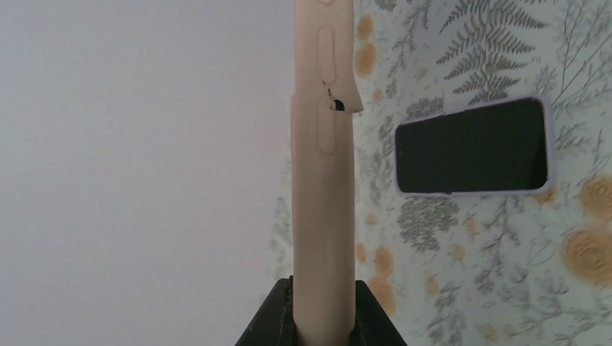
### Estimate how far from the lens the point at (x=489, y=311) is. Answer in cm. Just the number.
30.0

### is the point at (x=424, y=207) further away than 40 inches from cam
No.

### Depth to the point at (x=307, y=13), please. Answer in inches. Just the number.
2.9

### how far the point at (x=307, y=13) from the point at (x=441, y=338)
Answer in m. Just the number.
0.350

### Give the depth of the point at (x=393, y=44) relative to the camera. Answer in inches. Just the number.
15.8

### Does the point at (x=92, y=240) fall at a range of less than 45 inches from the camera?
Yes.

